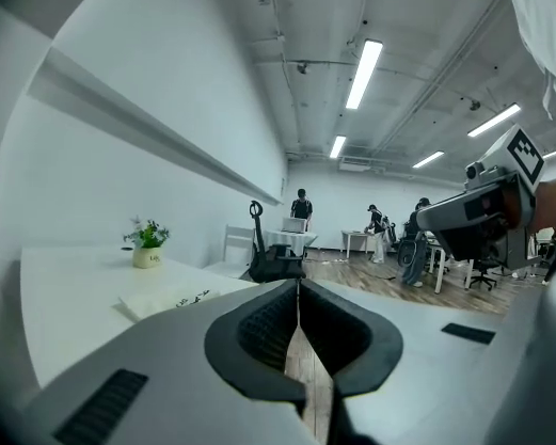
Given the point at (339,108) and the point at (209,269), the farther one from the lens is the point at (339,108).
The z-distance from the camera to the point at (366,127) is 319 cm.
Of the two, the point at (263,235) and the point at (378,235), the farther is the point at (378,235).
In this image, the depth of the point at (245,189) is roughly 264 cm.
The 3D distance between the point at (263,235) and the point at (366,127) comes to 354 cm.
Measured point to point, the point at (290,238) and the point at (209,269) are 148 cm apart.
